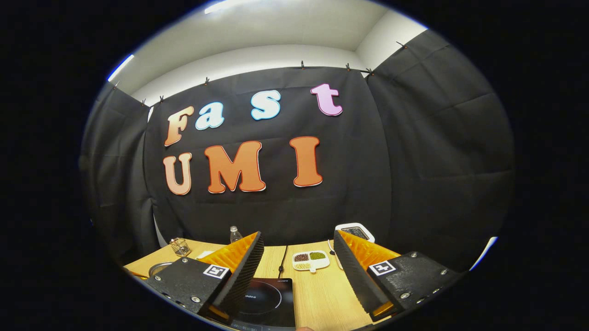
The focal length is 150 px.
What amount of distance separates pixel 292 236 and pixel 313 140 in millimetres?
662

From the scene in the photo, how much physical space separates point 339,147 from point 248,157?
0.539 metres

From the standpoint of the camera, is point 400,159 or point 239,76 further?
point 239,76

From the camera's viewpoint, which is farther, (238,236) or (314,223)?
(314,223)

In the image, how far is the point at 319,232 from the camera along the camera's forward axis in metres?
0.806

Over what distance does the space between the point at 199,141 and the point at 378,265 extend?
1050 mm

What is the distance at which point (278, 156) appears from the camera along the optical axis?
824 mm

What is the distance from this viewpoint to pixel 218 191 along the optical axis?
79.0 cm

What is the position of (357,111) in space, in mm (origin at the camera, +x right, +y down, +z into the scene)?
(430, -455, 874)

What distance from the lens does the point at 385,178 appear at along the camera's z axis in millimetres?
835

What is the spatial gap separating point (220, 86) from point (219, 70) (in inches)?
14.28

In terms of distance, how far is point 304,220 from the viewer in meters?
0.807

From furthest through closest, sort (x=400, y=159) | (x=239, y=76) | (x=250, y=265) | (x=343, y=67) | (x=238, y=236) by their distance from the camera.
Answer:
(x=343, y=67) > (x=239, y=76) > (x=400, y=159) > (x=238, y=236) > (x=250, y=265)

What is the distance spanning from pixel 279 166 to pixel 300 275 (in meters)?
0.636

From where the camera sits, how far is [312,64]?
986mm

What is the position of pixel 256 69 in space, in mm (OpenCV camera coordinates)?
(-326, -979, 954)

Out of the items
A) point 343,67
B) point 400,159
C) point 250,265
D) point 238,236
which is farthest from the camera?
point 343,67

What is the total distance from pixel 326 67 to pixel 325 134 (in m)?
0.715

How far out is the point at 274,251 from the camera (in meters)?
0.653

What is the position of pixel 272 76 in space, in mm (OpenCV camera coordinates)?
(-164, -776, 873)

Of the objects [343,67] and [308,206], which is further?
[343,67]

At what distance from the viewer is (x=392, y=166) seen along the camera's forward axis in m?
0.823

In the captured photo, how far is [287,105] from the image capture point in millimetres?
854
